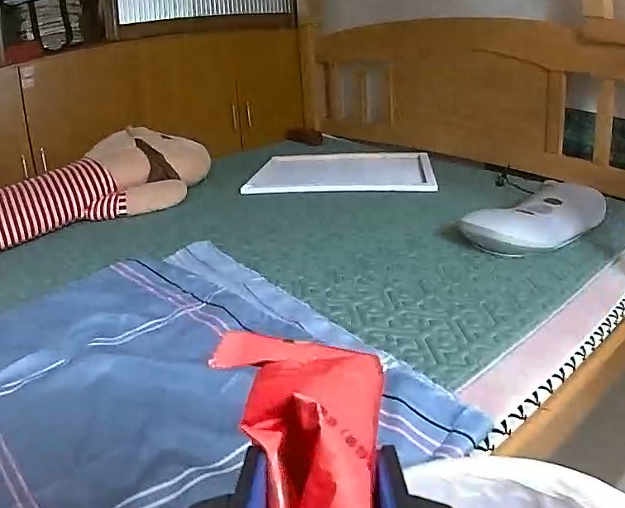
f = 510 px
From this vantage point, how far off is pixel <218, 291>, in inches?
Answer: 29.9 inches
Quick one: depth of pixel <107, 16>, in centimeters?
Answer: 146.9 centimeters
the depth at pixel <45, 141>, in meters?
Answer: 1.415 meters
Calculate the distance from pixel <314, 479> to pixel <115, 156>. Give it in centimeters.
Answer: 132.7 centimeters
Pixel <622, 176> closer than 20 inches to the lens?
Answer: no
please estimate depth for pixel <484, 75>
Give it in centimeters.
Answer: 132.8 centimeters
